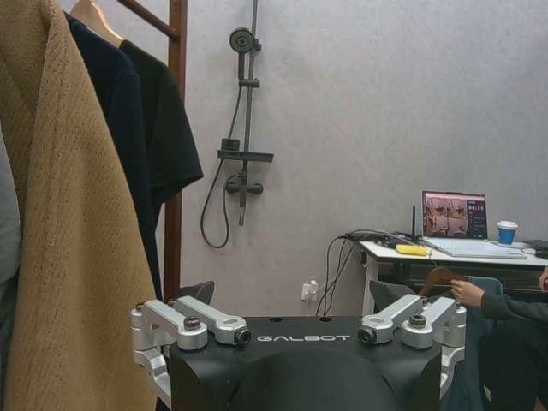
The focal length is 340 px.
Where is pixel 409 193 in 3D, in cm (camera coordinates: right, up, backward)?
(72.8, 8.9, -183.8)

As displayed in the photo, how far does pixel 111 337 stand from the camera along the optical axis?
0.37m

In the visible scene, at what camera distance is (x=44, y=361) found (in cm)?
31.4

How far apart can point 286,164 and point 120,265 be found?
4.803ft

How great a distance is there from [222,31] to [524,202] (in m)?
1.88

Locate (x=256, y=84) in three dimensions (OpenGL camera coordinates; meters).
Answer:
(-0.098, 0.620, -1.672)

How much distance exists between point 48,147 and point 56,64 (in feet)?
0.27

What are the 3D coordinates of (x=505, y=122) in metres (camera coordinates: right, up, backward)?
(1.242, 0.473, -1.815)

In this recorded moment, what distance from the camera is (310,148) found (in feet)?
5.87

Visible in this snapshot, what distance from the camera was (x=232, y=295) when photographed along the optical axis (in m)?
1.86

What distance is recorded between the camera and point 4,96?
327 mm

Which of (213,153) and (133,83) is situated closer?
(133,83)

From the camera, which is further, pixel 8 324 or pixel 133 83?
pixel 133 83

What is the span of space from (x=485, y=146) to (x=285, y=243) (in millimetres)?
1211

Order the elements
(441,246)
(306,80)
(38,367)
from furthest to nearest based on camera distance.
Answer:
(306,80)
(441,246)
(38,367)

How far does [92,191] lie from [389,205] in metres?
1.69

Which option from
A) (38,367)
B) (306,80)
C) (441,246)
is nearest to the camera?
(38,367)

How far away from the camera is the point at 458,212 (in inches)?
65.40

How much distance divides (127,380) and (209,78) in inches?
63.43

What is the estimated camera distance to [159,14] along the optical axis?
1.67m

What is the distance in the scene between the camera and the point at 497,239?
172.6cm

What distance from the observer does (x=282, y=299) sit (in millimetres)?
1874

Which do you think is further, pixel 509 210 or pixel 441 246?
pixel 509 210
